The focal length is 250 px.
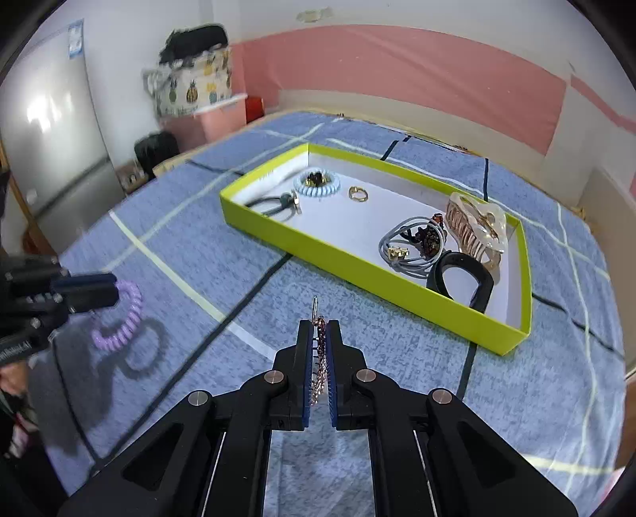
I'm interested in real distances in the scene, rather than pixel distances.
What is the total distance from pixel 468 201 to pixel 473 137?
1172mm

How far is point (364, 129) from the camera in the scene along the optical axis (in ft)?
1.355

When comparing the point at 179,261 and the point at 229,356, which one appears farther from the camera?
the point at 179,261

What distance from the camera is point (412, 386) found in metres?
0.130

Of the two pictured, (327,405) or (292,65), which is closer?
(327,405)

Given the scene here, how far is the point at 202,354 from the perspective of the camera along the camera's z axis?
14.3 centimetres

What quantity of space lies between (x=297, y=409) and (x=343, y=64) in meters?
1.588

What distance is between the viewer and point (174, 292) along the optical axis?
6.91 inches

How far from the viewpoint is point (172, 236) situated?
22.2cm

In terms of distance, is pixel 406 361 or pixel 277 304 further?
pixel 277 304

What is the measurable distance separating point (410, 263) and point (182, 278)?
0.190 m

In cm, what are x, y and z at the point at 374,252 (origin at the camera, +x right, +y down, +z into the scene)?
(4.9, -1.2, 20.3)

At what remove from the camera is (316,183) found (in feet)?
0.869

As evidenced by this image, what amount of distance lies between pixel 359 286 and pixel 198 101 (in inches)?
55.08

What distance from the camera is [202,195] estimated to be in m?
0.271

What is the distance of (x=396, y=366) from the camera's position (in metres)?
0.140

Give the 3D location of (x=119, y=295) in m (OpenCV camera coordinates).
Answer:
(-0.138, 0.020, 0.129)

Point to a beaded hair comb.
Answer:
(318, 358)
